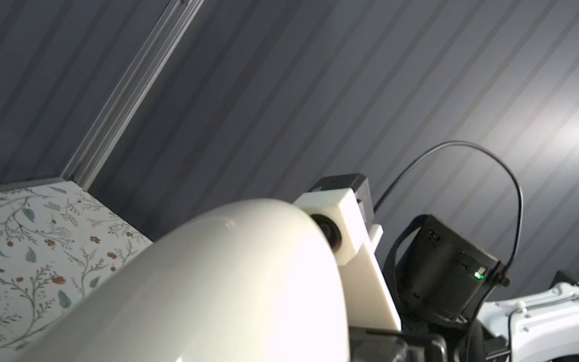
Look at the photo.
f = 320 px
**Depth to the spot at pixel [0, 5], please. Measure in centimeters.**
42.9 cm

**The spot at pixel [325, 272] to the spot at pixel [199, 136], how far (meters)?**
0.659 m

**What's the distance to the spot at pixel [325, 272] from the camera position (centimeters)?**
9.2 cm

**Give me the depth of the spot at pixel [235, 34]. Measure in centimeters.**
67.9 cm

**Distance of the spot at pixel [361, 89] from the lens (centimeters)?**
65.8 cm

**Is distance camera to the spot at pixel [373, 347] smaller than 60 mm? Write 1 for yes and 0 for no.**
0

